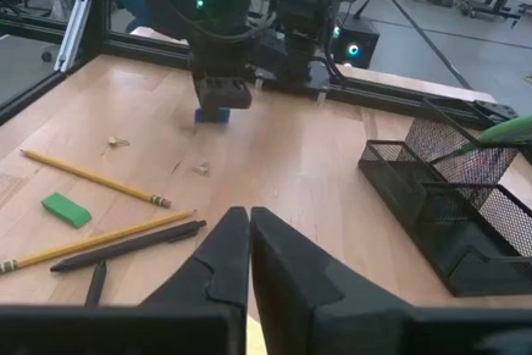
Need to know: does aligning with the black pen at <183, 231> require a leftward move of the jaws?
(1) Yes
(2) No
1
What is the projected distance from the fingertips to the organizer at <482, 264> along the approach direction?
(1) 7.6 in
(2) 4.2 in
1
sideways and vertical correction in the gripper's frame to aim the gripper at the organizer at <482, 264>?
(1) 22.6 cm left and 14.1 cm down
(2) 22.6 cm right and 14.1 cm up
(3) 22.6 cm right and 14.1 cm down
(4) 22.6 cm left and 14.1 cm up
3
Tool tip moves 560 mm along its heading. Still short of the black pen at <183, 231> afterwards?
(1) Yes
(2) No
2
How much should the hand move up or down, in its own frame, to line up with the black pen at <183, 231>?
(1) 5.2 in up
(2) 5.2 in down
2
